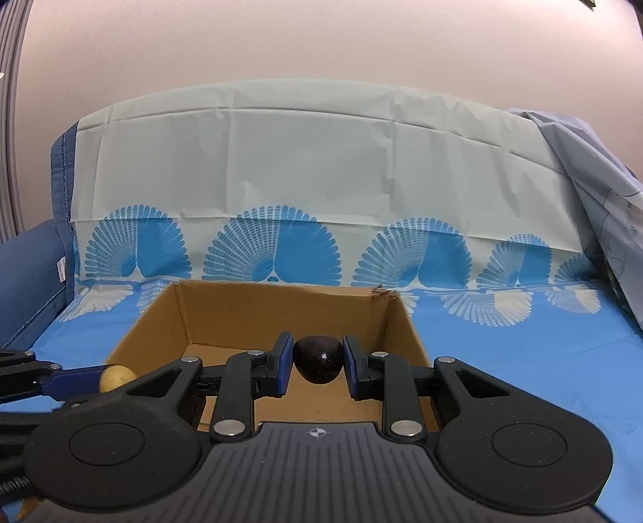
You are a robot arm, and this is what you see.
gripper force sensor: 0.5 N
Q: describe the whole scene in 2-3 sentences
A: A black two-fingered gripper in the foreground is pinching a dark glossy rounded object, with an open cardboard box just beyond it. The box sits on a blue and white cloth with a shell print, which is draped over what looks like a piece of blue furniture. Behind that is a plain pale wall, and a yellowish round object is partly visible by the gripper on the left.
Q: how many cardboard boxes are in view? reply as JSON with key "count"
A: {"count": 1}
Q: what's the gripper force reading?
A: 0.5 N
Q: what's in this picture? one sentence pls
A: A black gripper holds a dark, shiny rounded object in front of an open cardboard box, with a blue and white shell-patterned cloth behind it.
Q: camera to the dark purple fruit at (318, 359) distance pls
A: Around 4.8in.
